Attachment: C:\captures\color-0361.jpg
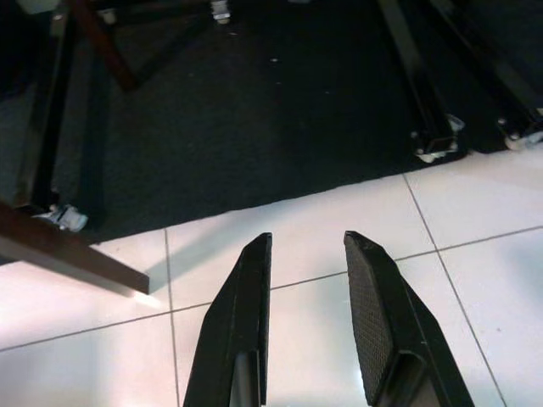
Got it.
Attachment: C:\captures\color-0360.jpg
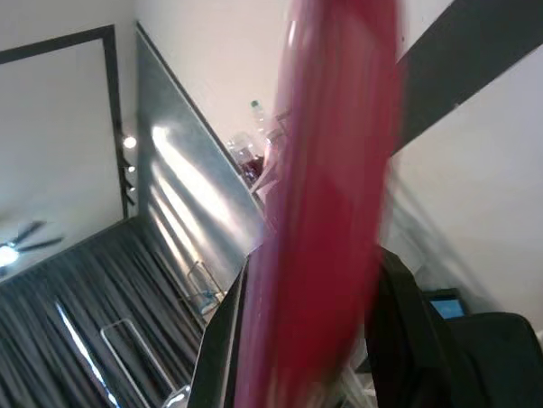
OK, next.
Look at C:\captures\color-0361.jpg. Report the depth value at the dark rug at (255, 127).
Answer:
81.7 centimetres
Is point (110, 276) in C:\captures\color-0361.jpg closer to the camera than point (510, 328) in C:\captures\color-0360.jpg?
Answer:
yes
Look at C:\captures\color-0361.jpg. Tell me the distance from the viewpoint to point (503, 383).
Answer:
54.7 centimetres
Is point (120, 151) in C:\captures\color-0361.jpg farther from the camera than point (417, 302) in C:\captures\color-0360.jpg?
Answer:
yes
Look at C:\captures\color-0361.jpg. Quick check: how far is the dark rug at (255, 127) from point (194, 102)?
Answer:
18.8 centimetres
